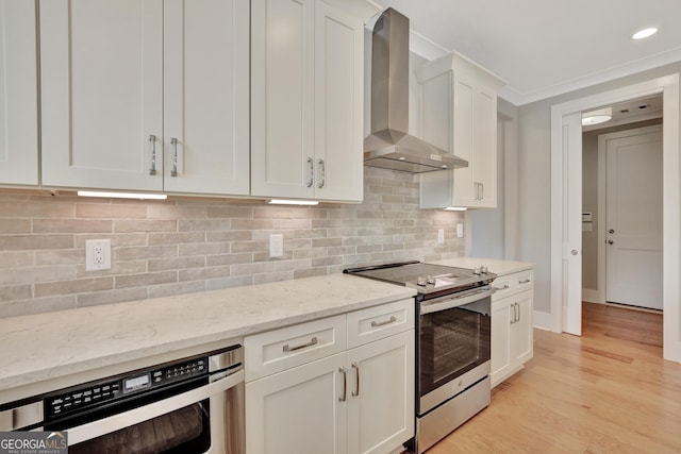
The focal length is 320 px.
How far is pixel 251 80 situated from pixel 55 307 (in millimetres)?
1240

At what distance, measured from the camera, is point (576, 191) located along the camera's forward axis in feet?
11.5

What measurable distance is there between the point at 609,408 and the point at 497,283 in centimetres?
107

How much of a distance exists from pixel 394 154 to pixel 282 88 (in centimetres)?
76

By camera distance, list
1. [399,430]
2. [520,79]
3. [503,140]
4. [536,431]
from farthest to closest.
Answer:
[503,140]
[520,79]
[536,431]
[399,430]

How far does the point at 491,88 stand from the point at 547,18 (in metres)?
0.58

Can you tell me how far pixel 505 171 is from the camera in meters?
3.99

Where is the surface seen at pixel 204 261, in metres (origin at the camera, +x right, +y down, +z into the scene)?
(-0.69, 0.17, 1.62)

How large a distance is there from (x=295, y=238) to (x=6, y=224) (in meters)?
1.24

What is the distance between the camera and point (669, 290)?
9.32 feet

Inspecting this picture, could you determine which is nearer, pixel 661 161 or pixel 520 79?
pixel 520 79

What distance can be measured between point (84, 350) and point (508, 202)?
165 inches

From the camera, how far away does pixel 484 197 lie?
109 inches

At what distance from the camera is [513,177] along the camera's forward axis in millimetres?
3953

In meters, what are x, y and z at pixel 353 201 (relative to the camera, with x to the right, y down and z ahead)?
(0.08, -0.15, 1.84)

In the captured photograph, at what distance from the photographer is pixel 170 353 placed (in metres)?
0.98

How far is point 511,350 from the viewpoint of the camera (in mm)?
2426

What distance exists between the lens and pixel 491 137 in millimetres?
2787

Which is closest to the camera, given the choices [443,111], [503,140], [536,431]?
[536,431]

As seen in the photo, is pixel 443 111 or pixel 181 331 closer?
pixel 181 331

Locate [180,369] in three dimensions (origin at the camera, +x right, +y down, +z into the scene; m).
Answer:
(-0.49, 0.44, 0.99)

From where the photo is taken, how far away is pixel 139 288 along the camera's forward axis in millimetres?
1455
